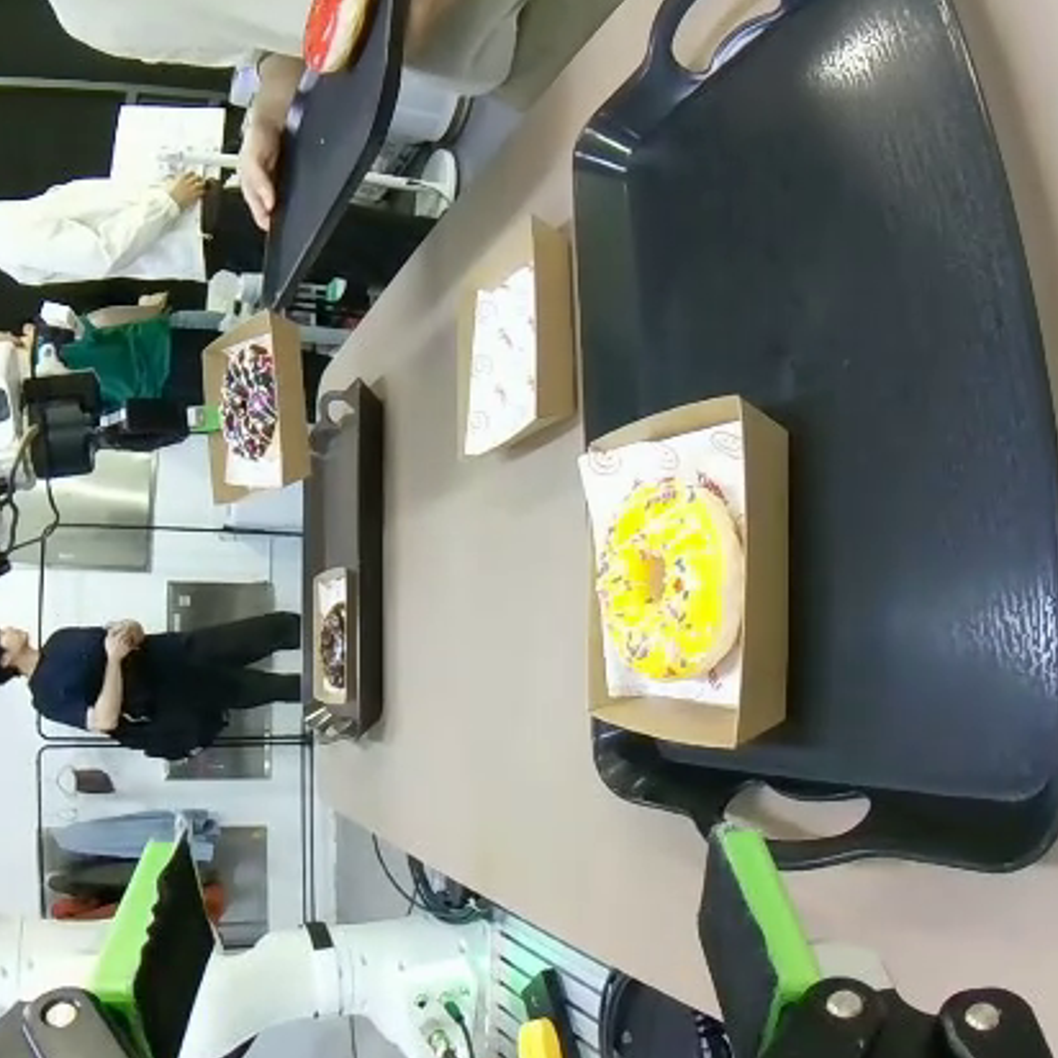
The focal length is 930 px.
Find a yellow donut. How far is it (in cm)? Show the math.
Position in the image: (671, 555)
Edge pixels: (670, 478), (670, 679)
Size in pixels = 679 - 478 = 201 px
True size ≈ 8.9 cm
Distance from the camera = focal length * true size / size in pixels = 930 * 8.9 / 201 = 41.2 cm
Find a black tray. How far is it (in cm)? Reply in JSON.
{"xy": [802, 247], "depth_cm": 36.5}
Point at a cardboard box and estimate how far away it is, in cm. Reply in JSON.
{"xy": [689, 722], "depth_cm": 38.8}
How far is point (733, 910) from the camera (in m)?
0.116
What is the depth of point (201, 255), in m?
2.325
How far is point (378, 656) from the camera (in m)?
0.946
